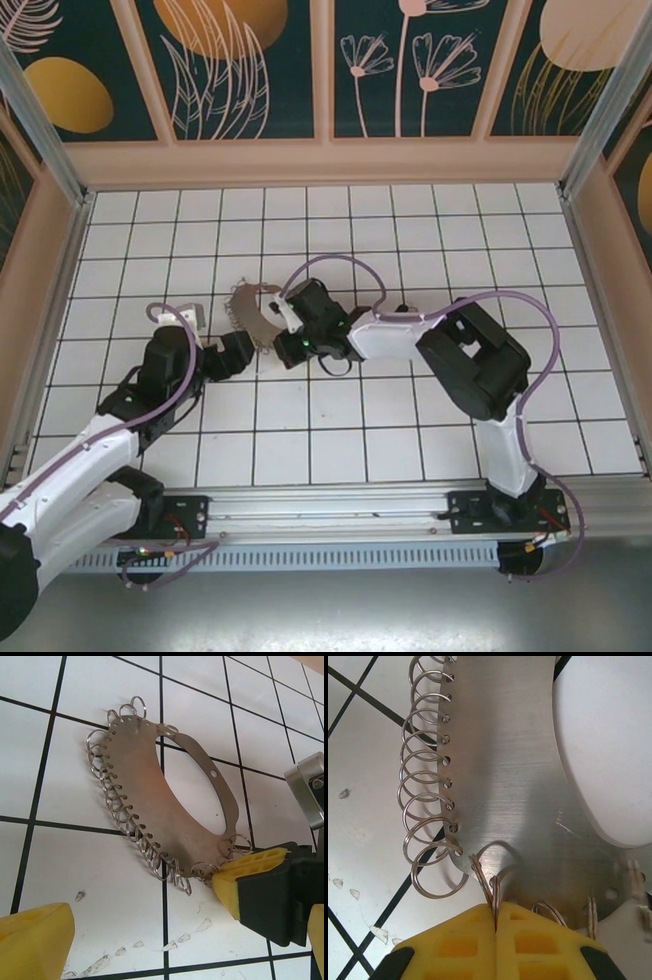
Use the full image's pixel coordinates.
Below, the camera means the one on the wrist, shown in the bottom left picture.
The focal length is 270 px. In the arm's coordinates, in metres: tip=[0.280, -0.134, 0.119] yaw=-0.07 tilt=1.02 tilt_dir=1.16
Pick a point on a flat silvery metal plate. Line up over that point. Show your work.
Flat silvery metal plate: pixel (134, 784)
Going straight down, the gripper lands at: (110, 934)
Offset right in the image ≈ 0.003 m
Offset up in the image ≈ 0.118 m
Image right, in the arm's axes = (cos(yaw), sin(yaw)) = (cos(-0.07), sin(-0.07)) = (0.998, -0.070)
Image up, in the arm's axes = (-sin(yaw), cos(yaw)) = (0.070, 0.998)
Move = offset right * image right + offset up * image up = 0.003 * (0.998, -0.070) + 0.118 * (0.070, 0.998) = (0.011, 0.118) m
Target = tip + move = (0.280, -0.134) + (0.011, 0.118) = (0.291, -0.016) m
Distance to move = sqrt(0.011^2 + 0.118^2) = 0.119 m
Already lined up (within 0.02 m)? 0.119 >= 0.02, so no
